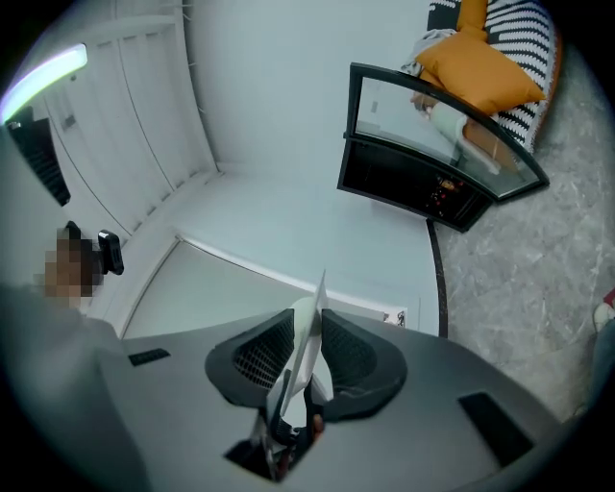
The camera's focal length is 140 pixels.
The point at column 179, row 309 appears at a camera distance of 89.9 cm.
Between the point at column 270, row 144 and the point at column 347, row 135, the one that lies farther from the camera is the point at column 270, row 144.
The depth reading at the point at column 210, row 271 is 110.2 cm.
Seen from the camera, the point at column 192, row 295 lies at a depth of 97.7 cm.
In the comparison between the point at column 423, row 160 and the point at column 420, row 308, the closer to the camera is the point at column 423, row 160.
